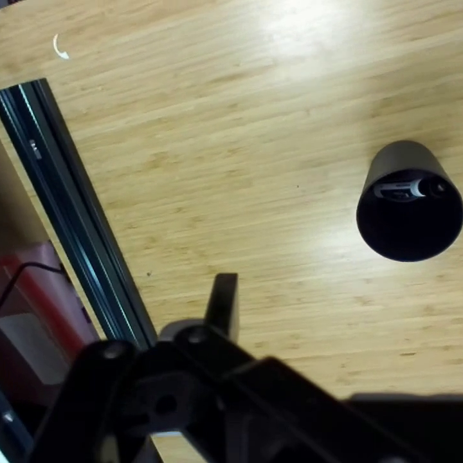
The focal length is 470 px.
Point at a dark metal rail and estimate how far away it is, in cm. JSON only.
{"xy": [71, 212], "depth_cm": 57.4}
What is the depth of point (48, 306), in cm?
94.0
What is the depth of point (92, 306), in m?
0.62
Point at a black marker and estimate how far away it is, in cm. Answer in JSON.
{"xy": [401, 191], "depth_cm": 44.7}
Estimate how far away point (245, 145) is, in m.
0.53
